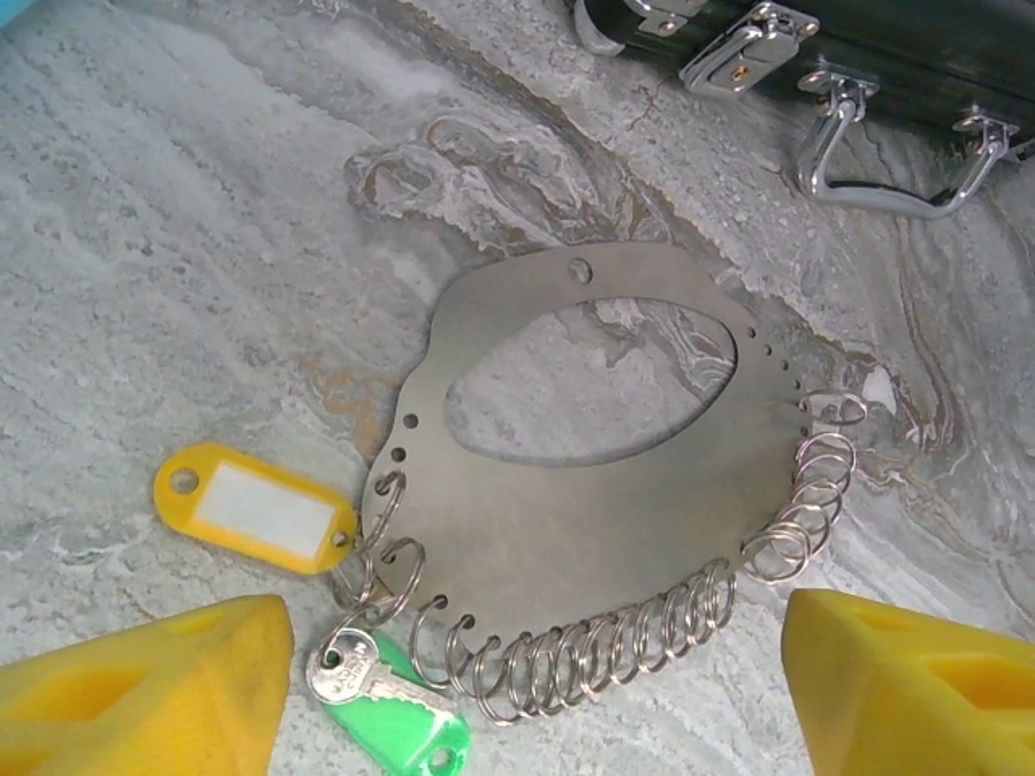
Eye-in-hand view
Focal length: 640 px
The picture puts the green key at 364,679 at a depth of 16 centimeters.
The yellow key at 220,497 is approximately 2 centimeters in width.
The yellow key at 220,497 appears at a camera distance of 15 centimeters.
